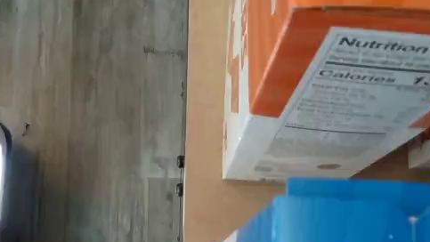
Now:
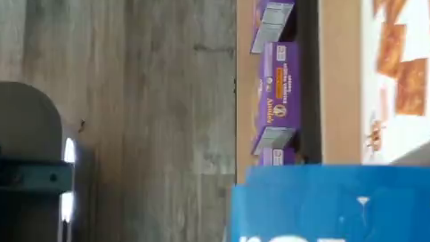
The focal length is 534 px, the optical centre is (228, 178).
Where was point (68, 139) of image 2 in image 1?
out of view
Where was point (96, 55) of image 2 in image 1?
[43, 57]
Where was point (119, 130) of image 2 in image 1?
[65, 133]
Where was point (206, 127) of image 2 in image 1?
[154, 131]
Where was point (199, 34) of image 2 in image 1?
[149, 36]
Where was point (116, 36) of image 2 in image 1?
[63, 39]
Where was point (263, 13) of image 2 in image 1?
hidden
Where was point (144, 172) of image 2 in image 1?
[90, 175]
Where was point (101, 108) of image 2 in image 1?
[46, 111]
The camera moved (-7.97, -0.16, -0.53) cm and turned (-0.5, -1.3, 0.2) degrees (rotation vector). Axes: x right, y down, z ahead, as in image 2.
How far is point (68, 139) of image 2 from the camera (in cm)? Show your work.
In image 1: out of view, so can't triangulate
Depth by eye: about 75.3 cm
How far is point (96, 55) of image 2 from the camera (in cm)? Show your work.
In image 1: (43, 57)
Lens distortion: small
With the camera's turn undone = (43, 57) rotated by (0.5, 1.3, -0.2) degrees = (56, 54)
Parallax in x = 56 - 96 = -40 px
Pixels from centre = 56 - 228 = -172 px
Depth = (focal length * move right - pixels from centre * move ahead) / parallax = (534 * (-7.97) - (-172) * (-0.53)) / (-40) = (-4255.98 - 91.16) / (-40) = -4347.14 / (-40) = 108.7 cm
